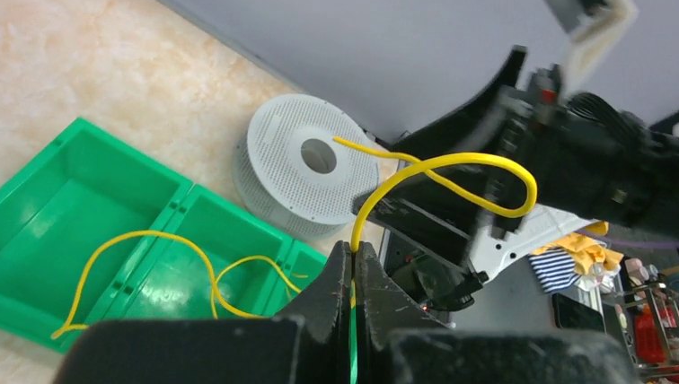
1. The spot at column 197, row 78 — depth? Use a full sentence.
In camera coordinates, the spot at column 197, row 78 has a depth of 56.3cm.
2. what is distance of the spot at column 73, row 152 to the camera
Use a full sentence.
The spot at column 73, row 152 has a depth from the camera of 38.3cm.
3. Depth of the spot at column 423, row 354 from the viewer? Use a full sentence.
From where the picture was taken, the spot at column 423, row 354 is about 3.5cm away.
